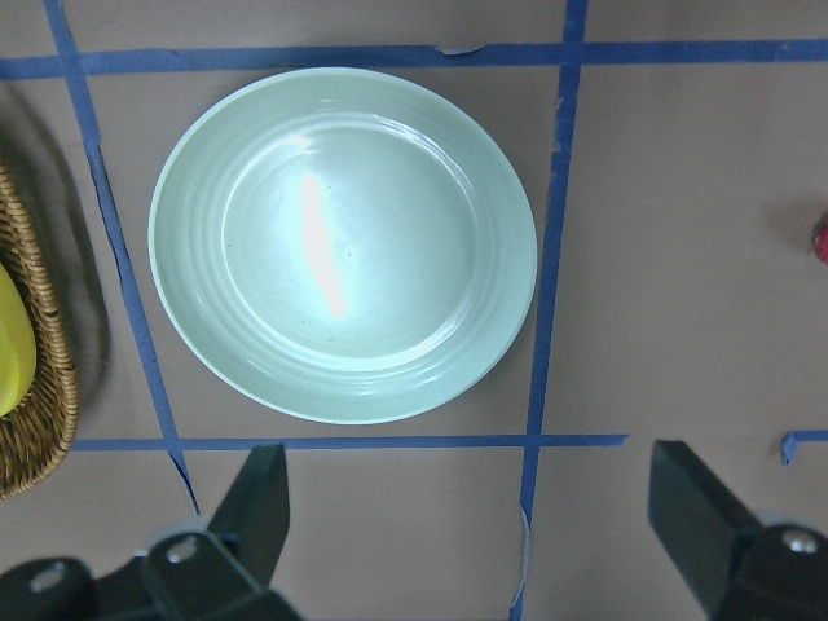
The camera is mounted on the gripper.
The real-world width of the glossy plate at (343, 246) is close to nineteen centimetres.
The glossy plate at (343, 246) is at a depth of thirty-two centimetres.
